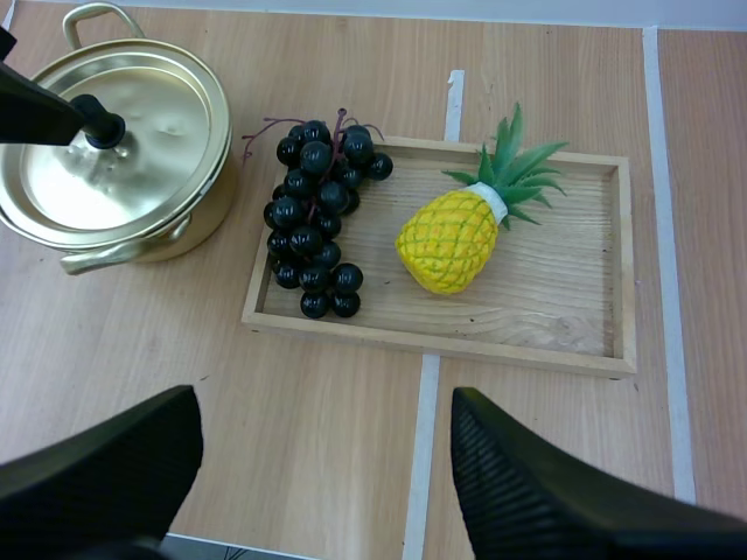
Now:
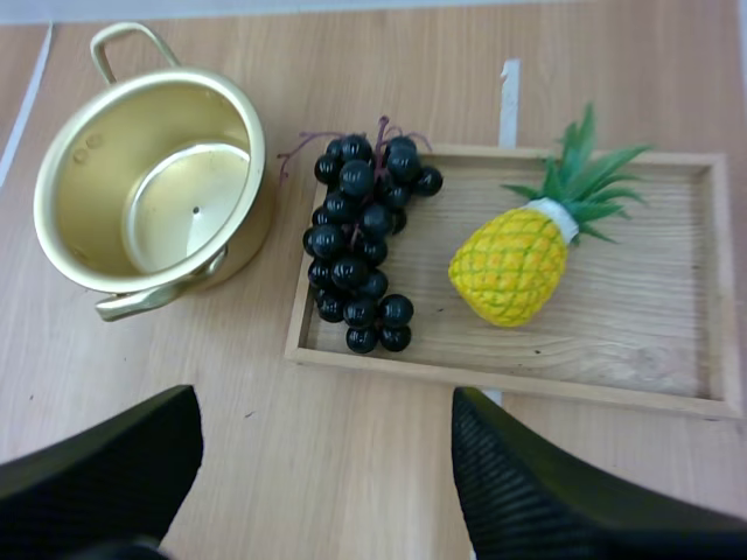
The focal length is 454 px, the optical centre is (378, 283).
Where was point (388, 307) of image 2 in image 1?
[339, 275]
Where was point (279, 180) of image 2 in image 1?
[243, 159]
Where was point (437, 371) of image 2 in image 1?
[382, 334]
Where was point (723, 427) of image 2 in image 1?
[623, 384]
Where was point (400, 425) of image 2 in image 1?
[348, 385]
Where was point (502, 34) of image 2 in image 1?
[450, 47]
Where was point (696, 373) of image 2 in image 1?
[603, 339]
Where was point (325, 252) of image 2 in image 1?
[284, 221]
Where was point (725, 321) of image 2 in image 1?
[625, 293]
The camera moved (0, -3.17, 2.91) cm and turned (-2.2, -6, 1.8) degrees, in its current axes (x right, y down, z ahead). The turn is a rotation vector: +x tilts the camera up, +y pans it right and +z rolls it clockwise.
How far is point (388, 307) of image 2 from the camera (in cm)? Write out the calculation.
In image 1: (339, 275)
Lens distortion: small
With the camera's turn undone = (339, 275) rotated by (2.2, 6, -1.8) degrees = (386, 258)
Disparity in y = 258 - 307 = -49 px
Pixels from centre = 258 - 283 = -25 px
Depth = (focal length * move down - pixels from centre * move ahead) / disparity = (454 * (-3.17) - (-25) * 2.91) / (-49) = (-1439.18 - (-72.75)) / (-49) = -1366.43 / (-49) = 27.9 cm
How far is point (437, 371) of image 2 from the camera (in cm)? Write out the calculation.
In image 1: (382, 334)
Lens distortion: small
With the camera's turn undone = (382, 334) rotated by (2.2, 6, -1.8) degrees = (431, 316)
Disparity in y = 316 - 371 = -55 px
Pixels from centre = 316 - 283 = 33 px
Depth = (focal length * move down - pixels from centre * move ahead) / disparity = (454 * (-3.17) - 33 * 2.91) / (-55) = (-1439.18 - 96.03) / (-55) = -1535.21 / (-55) = 27.9 cm
